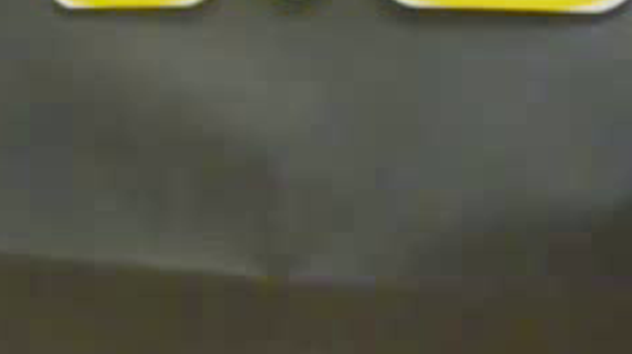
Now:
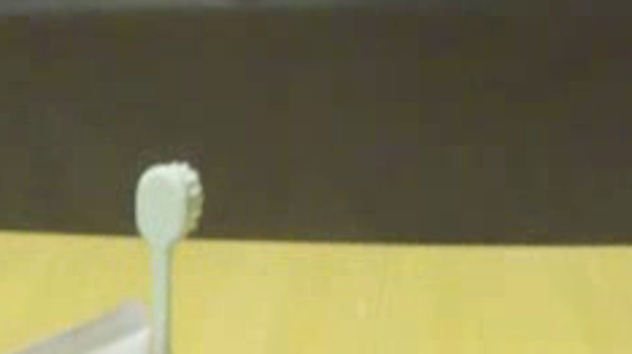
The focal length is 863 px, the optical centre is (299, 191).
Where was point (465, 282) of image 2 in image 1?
out of view
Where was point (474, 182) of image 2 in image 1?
out of view
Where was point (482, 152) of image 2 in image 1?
out of view
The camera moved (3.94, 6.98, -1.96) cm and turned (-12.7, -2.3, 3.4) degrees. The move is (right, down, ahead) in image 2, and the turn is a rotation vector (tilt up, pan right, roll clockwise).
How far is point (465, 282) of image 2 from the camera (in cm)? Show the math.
Same point in image 1: out of view, so can't triangulate
Depth ≈ 53.3 cm
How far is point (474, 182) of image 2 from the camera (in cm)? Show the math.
Same point in image 1: out of view, so can't triangulate
Depth ≈ 56.3 cm
